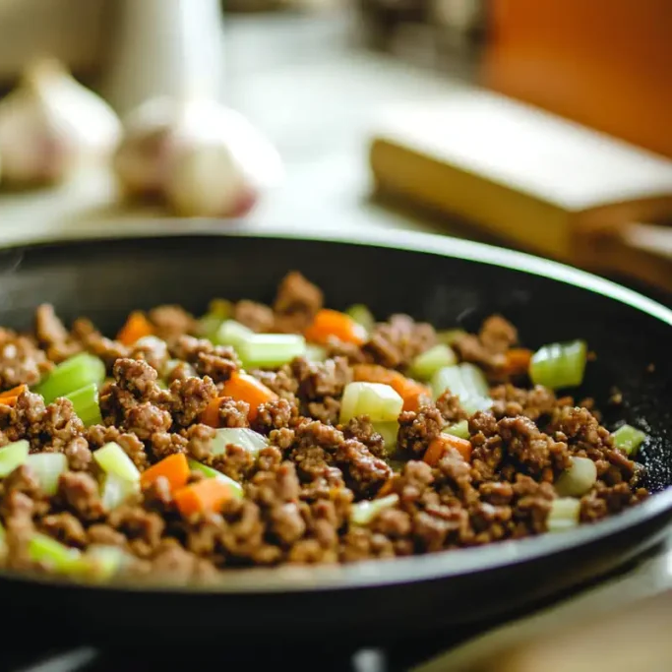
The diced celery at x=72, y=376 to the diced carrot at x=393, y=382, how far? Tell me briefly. About 0.083 m apart.
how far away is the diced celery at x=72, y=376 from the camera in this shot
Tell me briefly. About 0.434 m.
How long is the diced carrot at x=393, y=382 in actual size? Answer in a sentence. It measures roughly 0.021 m.
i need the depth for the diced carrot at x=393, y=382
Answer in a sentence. I'd estimate 0.430 m.
